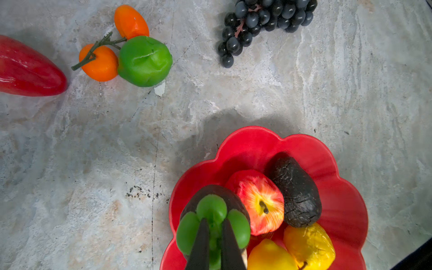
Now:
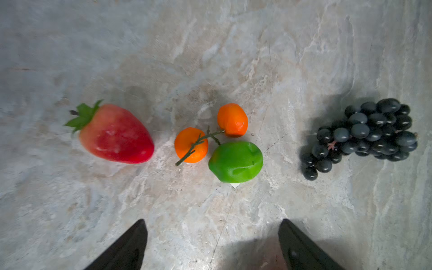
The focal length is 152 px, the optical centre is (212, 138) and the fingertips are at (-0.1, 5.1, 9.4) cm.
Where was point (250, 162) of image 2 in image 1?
[149, 50]
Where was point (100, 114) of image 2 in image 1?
out of view
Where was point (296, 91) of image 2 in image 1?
out of view
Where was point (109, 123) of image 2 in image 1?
out of view
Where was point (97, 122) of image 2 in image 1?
out of view
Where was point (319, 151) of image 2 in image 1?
[226, 33]
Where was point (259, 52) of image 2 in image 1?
out of view
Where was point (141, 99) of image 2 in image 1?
[40, 38]
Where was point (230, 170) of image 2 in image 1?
[131, 63]
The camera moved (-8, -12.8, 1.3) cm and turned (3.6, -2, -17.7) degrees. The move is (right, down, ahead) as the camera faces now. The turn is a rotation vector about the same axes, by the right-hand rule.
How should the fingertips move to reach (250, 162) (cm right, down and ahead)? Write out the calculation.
In image 1: (149, 50)
Lens distortion: small
Corrected for the turn = (149, 50) rotated by (-3.6, 2, 17.7) degrees = (184, 50)
Parallax in y = 50 - 162 = -112 px
Pixels from centre = 50 - 138 = -88 px
Depth = (focal length · move down - pixels from centre · move ahead) / parallax = (152 · (-12.8) - (-88) · 1.3) / (-112) = (-1945.6 - (-114.4)) / (-112) = -1831.2 / (-112) = 16.4 cm
Right of the camera ≈ 4.1 cm
Down from the camera ≈ 2.4 cm
Offset = (right, down, depth) - fingertips = (4.1, 2.4, 16.4) - (-0.1, 5.1, 9.4) = (4.2, -2.7, 7.0) cm
Between the fingers? no
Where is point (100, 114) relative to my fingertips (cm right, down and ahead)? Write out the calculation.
In image 1: out of view, so can't triangulate
Estimated depth ≈ 15.6 cm
Right of the camera ≈ -11.6 cm
Down from the camera ≈ -2.3 cm
Offset = (right, down, depth) - fingertips = (-11.6, -2.3, 15.6) - (-0.1, 5.1, 9.4) = (-11.5, -7.4, 6.2) cm
Between the fingers? no
